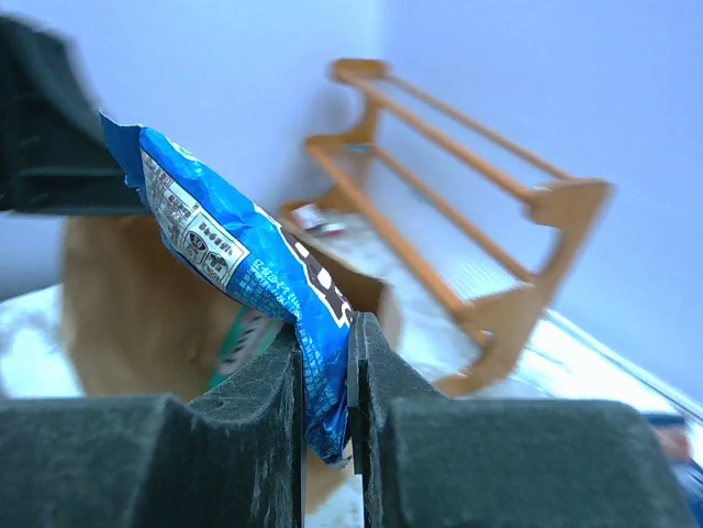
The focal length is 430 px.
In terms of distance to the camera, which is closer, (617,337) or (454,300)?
(454,300)

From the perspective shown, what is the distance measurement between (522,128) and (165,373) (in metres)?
0.632

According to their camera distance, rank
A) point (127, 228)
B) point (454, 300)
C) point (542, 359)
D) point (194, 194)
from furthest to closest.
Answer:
point (542, 359) > point (454, 300) > point (127, 228) > point (194, 194)

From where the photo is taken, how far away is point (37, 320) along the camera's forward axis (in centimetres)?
58.8

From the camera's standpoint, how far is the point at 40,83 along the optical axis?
0.229 meters

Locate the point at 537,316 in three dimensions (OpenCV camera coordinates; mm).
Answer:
(240, 65, 563)

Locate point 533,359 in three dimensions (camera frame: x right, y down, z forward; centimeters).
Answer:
(27.0, 13.9, 64.6)

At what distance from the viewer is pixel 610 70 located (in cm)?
56.7

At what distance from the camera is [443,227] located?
2.108 feet

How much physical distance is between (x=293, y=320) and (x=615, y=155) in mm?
636

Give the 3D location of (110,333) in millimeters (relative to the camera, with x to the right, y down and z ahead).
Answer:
(-155, 43, 273)

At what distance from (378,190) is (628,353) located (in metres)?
0.477

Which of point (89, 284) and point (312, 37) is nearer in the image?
point (89, 284)

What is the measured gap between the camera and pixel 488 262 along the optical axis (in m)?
0.576

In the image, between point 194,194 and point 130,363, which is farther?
point 130,363

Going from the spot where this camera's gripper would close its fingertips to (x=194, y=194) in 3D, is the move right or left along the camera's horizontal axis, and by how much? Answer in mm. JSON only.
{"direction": "left", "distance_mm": 34}

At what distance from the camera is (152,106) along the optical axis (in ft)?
2.122

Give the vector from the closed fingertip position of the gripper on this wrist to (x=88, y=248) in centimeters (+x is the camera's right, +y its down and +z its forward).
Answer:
(-15.8, -2.9, 11.7)

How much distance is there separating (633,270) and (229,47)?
0.704m

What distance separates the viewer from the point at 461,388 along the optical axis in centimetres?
57.7

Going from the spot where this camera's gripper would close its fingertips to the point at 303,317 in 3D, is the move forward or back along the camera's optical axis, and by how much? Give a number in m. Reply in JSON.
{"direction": "back", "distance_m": 0.036}

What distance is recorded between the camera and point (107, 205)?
24.5cm

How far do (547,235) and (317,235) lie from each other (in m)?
0.405

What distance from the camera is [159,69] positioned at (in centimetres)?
63.0

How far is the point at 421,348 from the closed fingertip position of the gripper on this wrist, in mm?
509

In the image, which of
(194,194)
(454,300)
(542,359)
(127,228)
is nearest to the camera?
(194,194)

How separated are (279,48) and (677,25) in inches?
22.25
